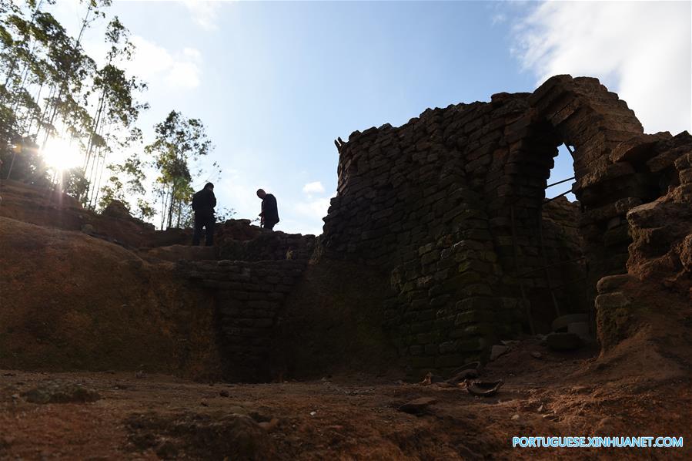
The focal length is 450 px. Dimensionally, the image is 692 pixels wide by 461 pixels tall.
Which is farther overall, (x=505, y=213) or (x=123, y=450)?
(x=505, y=213)

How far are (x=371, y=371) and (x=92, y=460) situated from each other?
558 centimetres

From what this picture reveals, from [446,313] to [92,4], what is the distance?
23.5m

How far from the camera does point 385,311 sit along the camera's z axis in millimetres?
7988

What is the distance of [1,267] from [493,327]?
7438mm

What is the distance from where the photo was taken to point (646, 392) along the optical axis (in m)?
3.26

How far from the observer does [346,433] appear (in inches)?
111

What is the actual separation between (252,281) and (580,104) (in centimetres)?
640

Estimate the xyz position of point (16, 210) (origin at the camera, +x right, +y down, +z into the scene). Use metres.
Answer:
(-9.80, -0.61, 13.29)

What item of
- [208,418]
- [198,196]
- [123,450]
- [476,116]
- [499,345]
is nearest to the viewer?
[123,450]

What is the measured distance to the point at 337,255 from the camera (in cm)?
938

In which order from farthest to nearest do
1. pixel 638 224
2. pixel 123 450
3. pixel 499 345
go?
pixel 499 345, pixel 638 224, pixel 123 450

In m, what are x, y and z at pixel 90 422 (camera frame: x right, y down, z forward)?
(-1.40, 1.05, 2.45)

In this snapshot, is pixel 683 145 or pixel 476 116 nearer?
pixel 683 145

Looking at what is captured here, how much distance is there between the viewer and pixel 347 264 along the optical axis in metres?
9.12

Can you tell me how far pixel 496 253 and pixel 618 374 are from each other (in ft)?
10.8

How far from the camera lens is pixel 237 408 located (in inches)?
114

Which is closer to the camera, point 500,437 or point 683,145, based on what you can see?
point 500,437

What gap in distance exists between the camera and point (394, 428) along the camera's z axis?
3.00 meters

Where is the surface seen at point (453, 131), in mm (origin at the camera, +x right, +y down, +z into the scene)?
(1922, -1765, 7973)

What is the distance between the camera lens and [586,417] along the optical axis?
10.4ft

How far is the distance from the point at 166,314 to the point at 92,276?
1.35 m

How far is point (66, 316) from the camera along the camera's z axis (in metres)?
6.65
